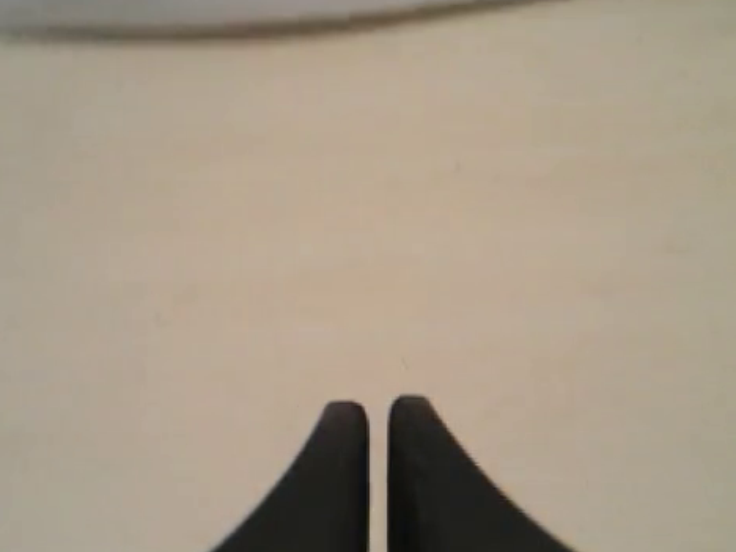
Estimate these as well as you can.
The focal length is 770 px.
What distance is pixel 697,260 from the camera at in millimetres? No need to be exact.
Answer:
440 mm
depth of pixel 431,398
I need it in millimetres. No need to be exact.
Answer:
388 mm
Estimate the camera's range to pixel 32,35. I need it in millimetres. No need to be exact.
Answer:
563 mm
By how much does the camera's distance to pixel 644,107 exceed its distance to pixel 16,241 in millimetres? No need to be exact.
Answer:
70 mm
